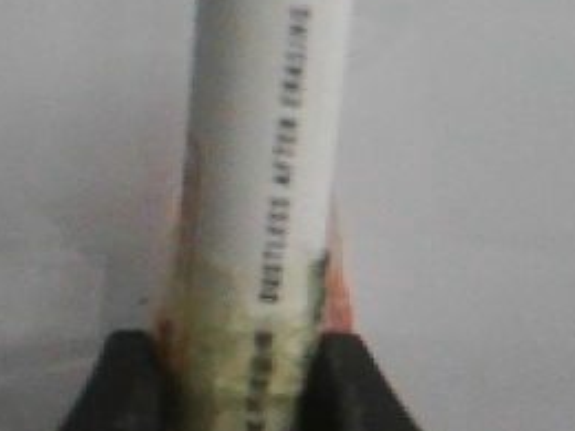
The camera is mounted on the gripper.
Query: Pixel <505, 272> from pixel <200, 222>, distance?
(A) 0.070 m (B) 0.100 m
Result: (A)
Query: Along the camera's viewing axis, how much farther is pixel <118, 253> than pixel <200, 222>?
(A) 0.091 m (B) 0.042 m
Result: (B)
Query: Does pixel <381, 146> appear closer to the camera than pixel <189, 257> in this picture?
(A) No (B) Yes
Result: (A)
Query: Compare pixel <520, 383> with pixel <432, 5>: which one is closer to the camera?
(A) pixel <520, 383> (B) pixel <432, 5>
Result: (B)
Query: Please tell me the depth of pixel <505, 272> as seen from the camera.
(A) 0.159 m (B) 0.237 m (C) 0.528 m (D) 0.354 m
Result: (A)
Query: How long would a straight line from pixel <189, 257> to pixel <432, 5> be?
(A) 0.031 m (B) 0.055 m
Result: (B)
